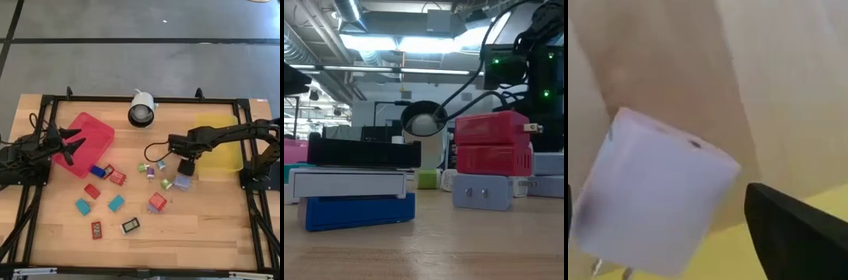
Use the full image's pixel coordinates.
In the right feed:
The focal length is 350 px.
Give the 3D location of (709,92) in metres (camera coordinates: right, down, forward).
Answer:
(0.000, -0.017, 0.128)

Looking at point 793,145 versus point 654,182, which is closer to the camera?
point 654,182

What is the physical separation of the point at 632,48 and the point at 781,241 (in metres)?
0.073

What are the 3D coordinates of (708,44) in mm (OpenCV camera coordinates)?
(0, -33, 123)

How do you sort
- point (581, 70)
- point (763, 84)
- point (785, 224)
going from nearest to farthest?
point (785, 224) → point (581, 70) → point (763, 84)

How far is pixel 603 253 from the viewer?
0.100 metres

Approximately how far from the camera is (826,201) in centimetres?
15.8

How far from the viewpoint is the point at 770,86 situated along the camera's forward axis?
136 millimetres

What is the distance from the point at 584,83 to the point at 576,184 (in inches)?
1.44

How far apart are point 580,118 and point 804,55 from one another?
8.4cm

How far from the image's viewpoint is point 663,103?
0.123 meters

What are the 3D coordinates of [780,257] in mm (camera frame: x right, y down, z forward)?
(17, 29, 92)

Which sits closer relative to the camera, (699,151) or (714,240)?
(699,151)

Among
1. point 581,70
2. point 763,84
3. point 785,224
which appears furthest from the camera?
point 763,84

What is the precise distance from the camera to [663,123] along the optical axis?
123 mm

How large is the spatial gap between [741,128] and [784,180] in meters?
0.031

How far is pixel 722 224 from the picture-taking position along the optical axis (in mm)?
147

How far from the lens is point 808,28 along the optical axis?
134 mm

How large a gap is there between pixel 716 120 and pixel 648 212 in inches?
1.84

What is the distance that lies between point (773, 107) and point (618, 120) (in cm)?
6.3

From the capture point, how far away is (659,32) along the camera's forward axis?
0.115 meters

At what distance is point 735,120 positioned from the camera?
0.135m

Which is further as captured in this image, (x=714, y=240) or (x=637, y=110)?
(x=714, y=240)
